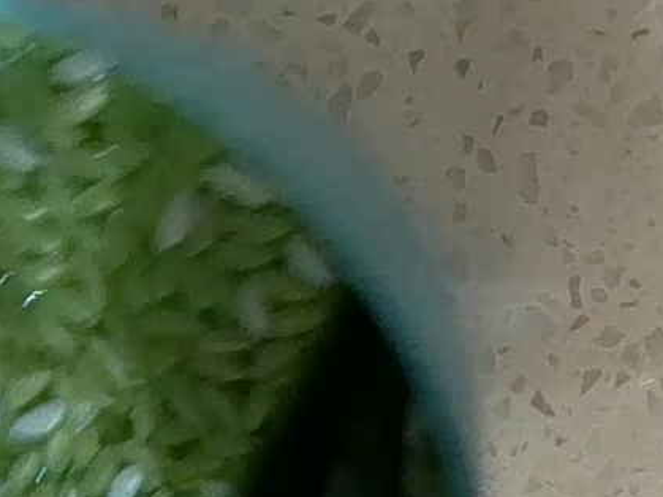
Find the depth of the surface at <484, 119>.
13.8 cm
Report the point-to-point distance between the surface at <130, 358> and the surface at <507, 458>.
5.4 cm
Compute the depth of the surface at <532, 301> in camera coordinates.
14.0 cm
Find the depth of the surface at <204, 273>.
14.3 cm
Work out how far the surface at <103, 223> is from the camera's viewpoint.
14.2 cm
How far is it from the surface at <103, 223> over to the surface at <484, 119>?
5.2 cm
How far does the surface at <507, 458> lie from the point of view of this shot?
14.3 cm
